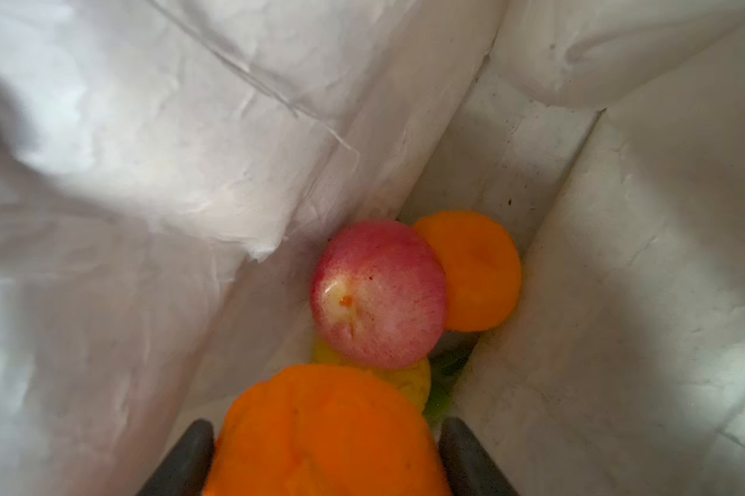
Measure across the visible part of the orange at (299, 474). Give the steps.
Real size ~ 4.7 cm
Edge pixels: (209, 474), (444, 474)
Apparent size = 444 - 209 = 235 px
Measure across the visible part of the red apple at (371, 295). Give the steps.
Real size ~ 5.7 cm
Edge pixels: (311, 295), (445, 295)
Apparent size = 445 - 311 = 134 px
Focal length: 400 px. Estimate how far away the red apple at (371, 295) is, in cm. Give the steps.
Distance = focal length * real size / apparent size = 400 * 5.7 / 134 = 17.0 cm
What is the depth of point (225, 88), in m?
0.08
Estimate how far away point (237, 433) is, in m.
0.08
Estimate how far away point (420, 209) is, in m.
0.26
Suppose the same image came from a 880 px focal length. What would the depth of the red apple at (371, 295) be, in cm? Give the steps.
Distance = focal length * real size / apparent size = 880 * 5.7 / 134 = 37.4 cm
